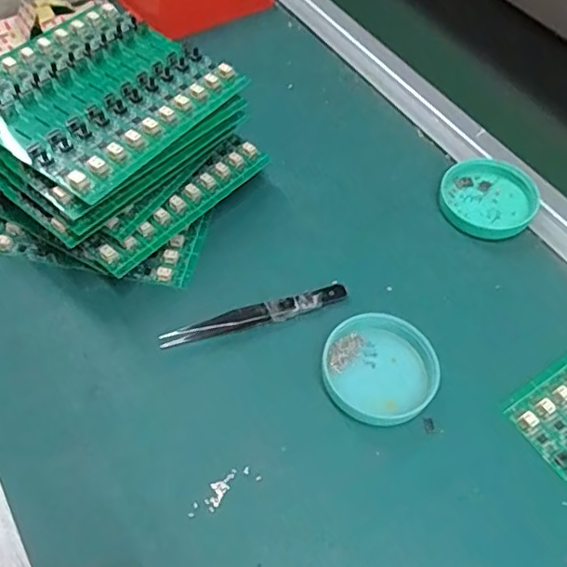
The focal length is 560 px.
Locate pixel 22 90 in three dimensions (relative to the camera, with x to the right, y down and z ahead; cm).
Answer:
(-15.8, -11.7, 33.8)

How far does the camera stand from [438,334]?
0.35m

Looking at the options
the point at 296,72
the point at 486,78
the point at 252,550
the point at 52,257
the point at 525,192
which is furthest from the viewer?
the point at 486,78

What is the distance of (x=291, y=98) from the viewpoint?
1.558ft

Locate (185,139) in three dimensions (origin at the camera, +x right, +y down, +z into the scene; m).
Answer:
(-0.060, -0.087, 0.341)

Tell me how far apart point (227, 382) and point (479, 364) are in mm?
151

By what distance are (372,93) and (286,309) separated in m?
0.25

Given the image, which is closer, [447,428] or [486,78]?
[447,428]

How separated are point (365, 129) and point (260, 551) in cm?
32.7

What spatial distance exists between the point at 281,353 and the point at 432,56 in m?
0.49

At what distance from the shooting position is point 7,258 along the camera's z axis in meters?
0.36

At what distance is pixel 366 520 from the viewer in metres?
0.28

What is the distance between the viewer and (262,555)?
272mm

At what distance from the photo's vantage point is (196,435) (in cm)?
30.2

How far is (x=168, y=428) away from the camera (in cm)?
30.4

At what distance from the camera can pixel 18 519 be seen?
0.27 meters

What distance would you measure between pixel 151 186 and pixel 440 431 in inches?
8.64

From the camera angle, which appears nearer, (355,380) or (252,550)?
(252,550)

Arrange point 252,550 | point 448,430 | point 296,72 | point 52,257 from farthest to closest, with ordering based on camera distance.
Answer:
point 296,72, point 52,257, point 448,430, point 252,550

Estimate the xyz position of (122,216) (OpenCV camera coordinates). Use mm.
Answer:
(-97, -41, 338)

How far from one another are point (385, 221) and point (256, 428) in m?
0.18

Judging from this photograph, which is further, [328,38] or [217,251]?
[328,38]

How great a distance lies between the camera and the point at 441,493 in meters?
0.30
